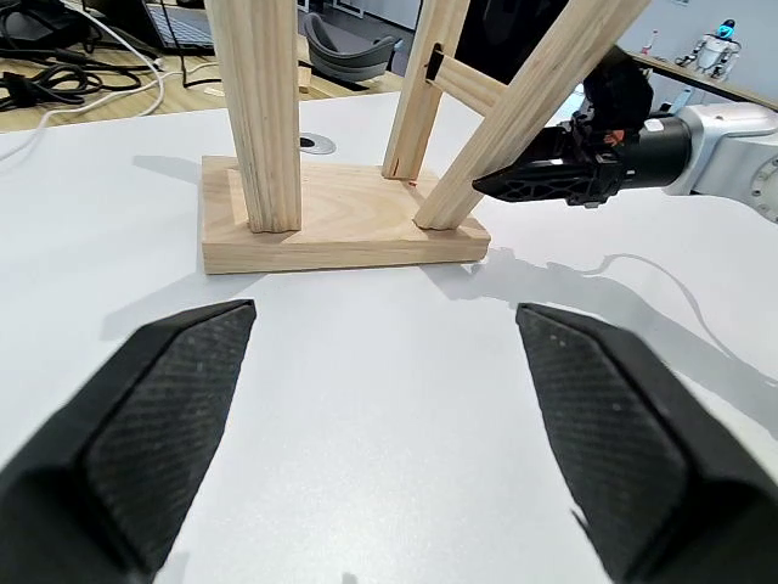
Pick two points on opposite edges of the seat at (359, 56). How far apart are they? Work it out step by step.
Real size ≈ 15.4 cm
Edge pixels: (308, 41), (388, 65)
Size in pixels = √((388 − 308)² + (65 − 41)²) = 84 px
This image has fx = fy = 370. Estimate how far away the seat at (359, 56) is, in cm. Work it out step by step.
Distance = focal length × real size ÷ size in pixels = 370 × 15.4 ÷ 84 = 67.8 cm
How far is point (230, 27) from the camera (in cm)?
17.8
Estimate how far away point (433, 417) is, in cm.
22.2
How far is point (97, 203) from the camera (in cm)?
29.2
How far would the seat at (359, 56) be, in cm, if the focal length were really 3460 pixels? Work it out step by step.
Distance = focal length × real size ÷ size in pixels = 3460 × 15.4 ÷ 84 = 634.3 cm
